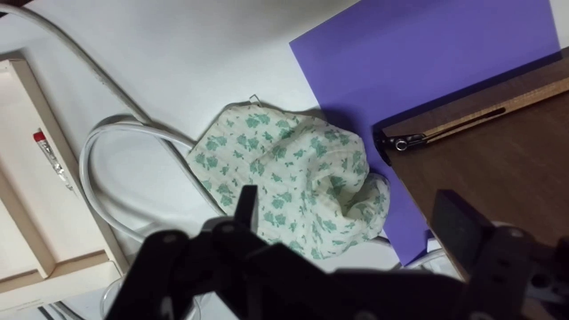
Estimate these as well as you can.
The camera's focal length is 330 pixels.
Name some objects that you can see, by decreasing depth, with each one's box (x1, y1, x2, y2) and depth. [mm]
- white cable: [405, 248, 446, 269], 434 mm
- white wooden tray: [0, 60, 128, 317], 428 mm
- white cable: [0, 4, 225, 242], 374 mm
- red capped pen: [33, 131, 73, 191], 371 mm
- purple paper sheet: [290, 0, 560, 264], 359 mm
- brown wooden box: [376, 49, 569, 246], 320 mm
- green floral cloth: [187, 105, 390, 259], 319 mm

